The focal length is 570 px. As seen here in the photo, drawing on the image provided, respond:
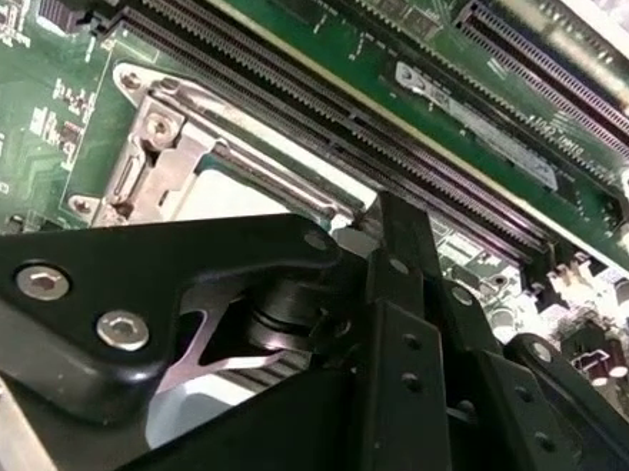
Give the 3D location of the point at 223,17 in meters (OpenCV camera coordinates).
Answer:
(-0.021, -0.051, 0.137)

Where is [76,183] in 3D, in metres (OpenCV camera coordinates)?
(-0.076, -0.017, 0.187)

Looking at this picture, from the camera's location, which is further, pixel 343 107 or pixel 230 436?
pixel 343 107

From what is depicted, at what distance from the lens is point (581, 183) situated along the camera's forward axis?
0.14 m

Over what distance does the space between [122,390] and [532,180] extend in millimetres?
98

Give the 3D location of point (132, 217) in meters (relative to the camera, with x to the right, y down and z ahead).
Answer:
(-0.057, -0.005, 0.183)

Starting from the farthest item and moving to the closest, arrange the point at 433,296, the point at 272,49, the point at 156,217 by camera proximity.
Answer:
the point at 156,217, the point at 272,49, the point at 433,296

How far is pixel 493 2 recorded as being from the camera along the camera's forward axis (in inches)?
4.70

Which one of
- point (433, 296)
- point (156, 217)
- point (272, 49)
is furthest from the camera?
point (156, 217)

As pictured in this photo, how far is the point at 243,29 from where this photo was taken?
5.43 inches

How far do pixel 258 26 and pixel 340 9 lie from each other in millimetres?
29

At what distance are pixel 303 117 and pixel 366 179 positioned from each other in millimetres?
26

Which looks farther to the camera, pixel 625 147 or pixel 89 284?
pixel 625 147

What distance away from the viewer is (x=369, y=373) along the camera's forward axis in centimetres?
7.9

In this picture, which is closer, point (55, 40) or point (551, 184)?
point (551, 184)

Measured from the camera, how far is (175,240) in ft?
0.31

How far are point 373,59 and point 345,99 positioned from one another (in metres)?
0.02

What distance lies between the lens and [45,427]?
6.9 cm

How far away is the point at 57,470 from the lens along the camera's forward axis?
6.5cm

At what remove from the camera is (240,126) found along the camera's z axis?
0.524 ft

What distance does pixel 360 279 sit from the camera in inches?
4.57

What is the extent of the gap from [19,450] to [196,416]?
17.7 centimetres

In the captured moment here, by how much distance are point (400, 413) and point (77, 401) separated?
0.133 feet
